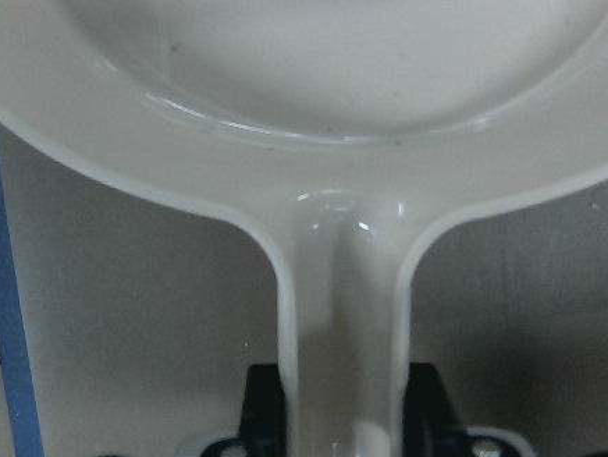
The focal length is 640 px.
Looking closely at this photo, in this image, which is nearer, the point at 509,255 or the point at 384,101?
the point at 384,101

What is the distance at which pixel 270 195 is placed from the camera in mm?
152

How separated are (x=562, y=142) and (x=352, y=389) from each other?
0.251 ft

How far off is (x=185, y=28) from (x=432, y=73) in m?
0.07

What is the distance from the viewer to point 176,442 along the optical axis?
20.7 cm

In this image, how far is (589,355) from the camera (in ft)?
0.67

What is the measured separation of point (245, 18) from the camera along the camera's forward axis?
18.3cm

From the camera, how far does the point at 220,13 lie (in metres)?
0.18

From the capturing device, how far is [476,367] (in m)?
0.21

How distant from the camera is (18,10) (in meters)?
0.17

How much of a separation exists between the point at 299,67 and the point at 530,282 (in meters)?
0.10

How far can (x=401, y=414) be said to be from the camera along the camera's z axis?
143 millimetres

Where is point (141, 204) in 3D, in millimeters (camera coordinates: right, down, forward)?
(-53, -8, 210)

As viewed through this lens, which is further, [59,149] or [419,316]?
[419,316]

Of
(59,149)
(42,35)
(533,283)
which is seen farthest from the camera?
(533,283)

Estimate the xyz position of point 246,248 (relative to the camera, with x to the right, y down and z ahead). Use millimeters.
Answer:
(-19, 7, 208)

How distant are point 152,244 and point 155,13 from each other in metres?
0.07

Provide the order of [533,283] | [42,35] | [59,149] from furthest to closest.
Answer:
[533,283] → [42,35] → [59,149]

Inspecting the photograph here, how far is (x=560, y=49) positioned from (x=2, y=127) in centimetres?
17.2

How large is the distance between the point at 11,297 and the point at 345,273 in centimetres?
12.4

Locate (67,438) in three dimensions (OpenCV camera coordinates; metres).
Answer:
(-0.079, 0.070, 0.209)

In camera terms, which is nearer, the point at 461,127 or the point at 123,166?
the point at 123,166

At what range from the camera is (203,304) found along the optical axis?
8.22 inches
